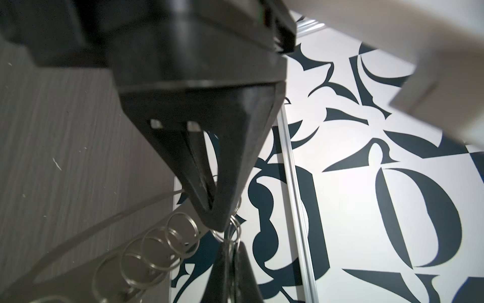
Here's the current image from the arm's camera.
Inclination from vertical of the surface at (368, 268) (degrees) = 1
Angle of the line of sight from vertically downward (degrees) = 75
